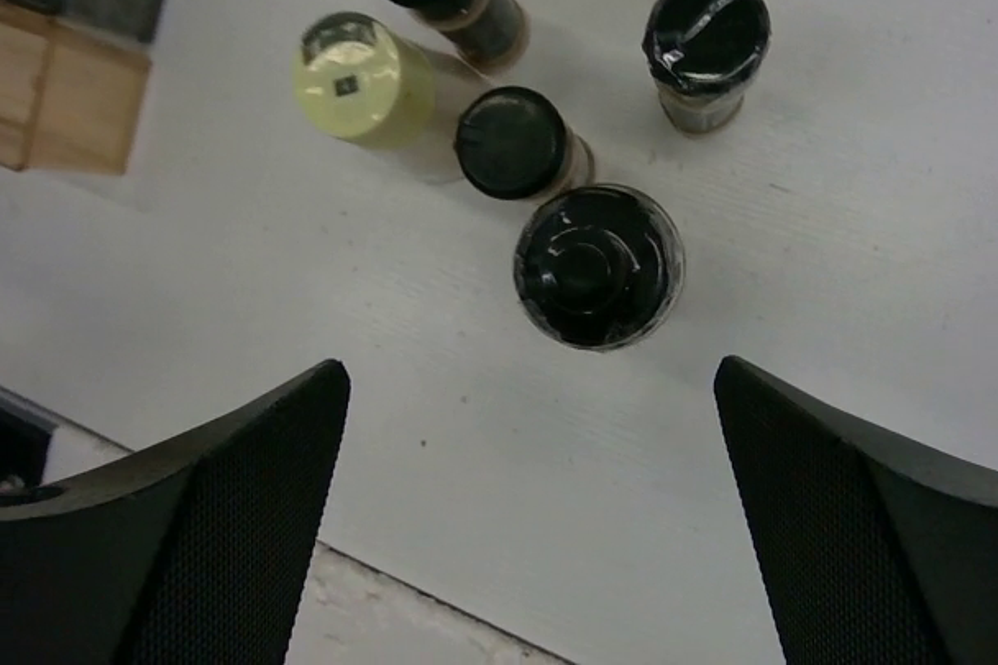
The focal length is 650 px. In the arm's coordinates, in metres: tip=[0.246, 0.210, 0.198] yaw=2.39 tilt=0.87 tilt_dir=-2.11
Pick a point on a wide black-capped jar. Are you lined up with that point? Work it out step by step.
Wide black-capped jar: pixel (598, 265)
Where the gripper would land, going straight down: (623, 306)
Gap right in the image ≈ 0.013 m (as if seen from straight overhead; perspective puts the point's pixel left of the landing spot)
Gap up in the image ≈ 0.022 m
Image right, in the arm's axes = (cos(yaw), sin(yaw)) = (cos(2.39), sin(2.39)) = (-0.731, 0.683)
Image up, in the arm's axes = (-sin(yaw), cos(yaw)) = (-0.683, -0.731)
Move = gap right × image right + gap up × image up = 0.013 × (-0.731, 0.683) + 0.022 × (-0.683, -0.731) = (-0.025, -0.007) m
New position = tip + move = (0.246, 0.210) + (-0.025, -0.007) = (0.221, 0.203) m
Distance to move = √((-0.025)² + (-0.007)²) = 0.026 m
Lined up (within 0.02 m)? 0.026 ≥ 0.02, so no
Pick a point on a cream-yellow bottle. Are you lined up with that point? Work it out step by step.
Cream-yellow bottle: pixel (352, 76)
Where the gripper would land, going straight down: (623, 306)
Gap right in the image ≈ -0.087 m
Gap up in the image ≈ 0.091 m
Image right, in the arm's axes = (cos(yaw), sin(yaw)) = (cos(2.39), sin(2.39)) = (-0.731, 0.683)
Image up, in the arm's axes = (-sin(yaw), cos(yaw)) = (-0.683, -0.731)
Move = gap right × image right + gap up × image up = -0.087 × (-0.731, 0.683) + 0.091 × (-0.683, -0.731) = (0.001, -0.126) m
New position = tip + move = (0.246, 0.210) + (0.001, -0.126) = (0.247, 0.084) m
Distance to move = √(0.001² + (-0.126)²) = 0.126 m
Lined up (within 0.02 m)? 0.126 ≥ 0.02, so no
